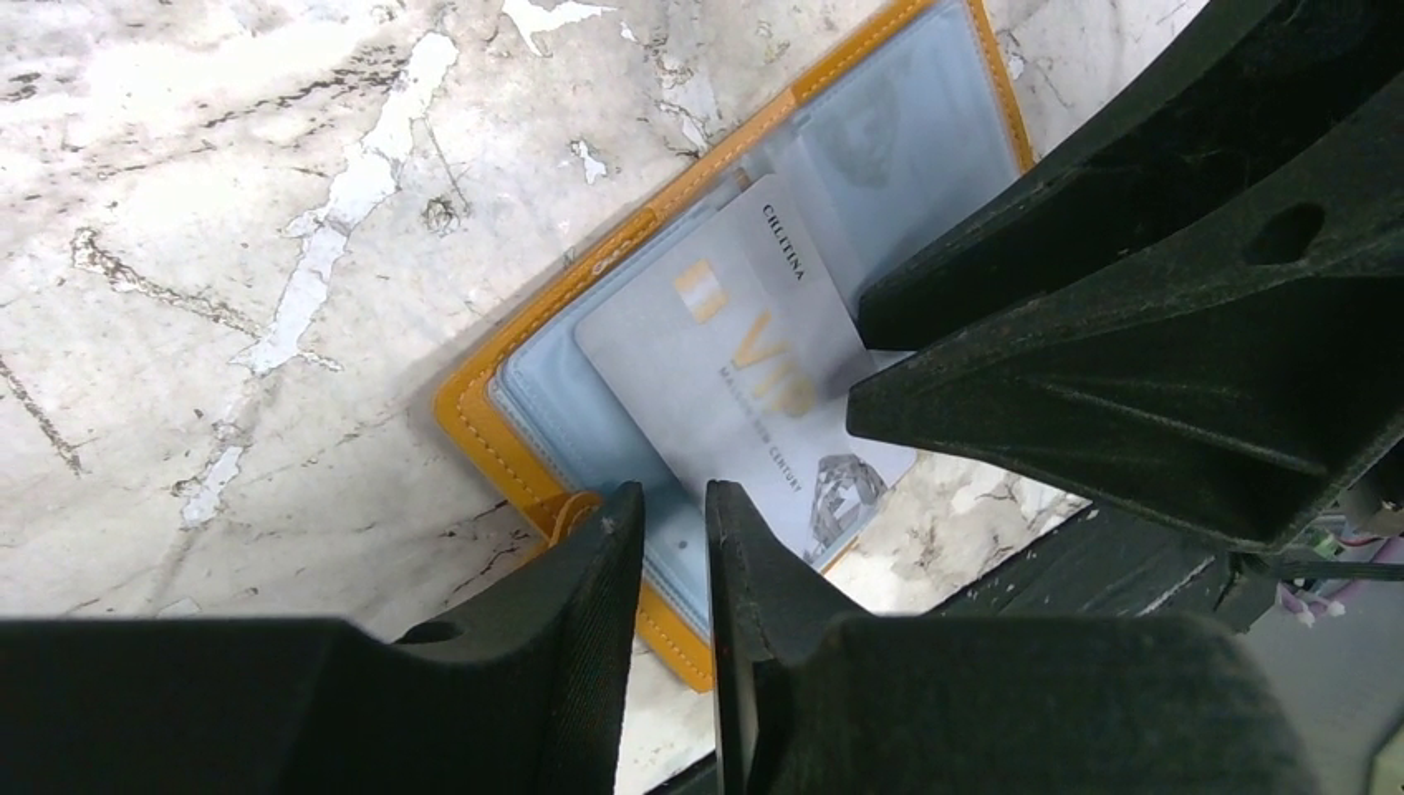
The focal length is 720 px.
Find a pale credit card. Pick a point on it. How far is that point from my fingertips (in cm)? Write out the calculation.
Where the fingertips would meet: at (673, 496), depth ≈ 14.9 cm
Pale credit card: at (729, 356), depth ≈ 15.3 cm
Forward = object depth - fingertip depth = 15.3 - 14.9 = 0.4 cm
Right of the fingertips ≈ 1.2 cm
Down from the fingertips ≈ -2.9 cm
Distance = sqrt(forward^2 + right^2 + down^2) = sqrt(0.4^2 + 1.2^2 + (-2.9)^2) = 3.2 cm
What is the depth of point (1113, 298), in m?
0.111
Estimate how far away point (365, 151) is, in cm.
11.8
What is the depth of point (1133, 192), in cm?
13.3
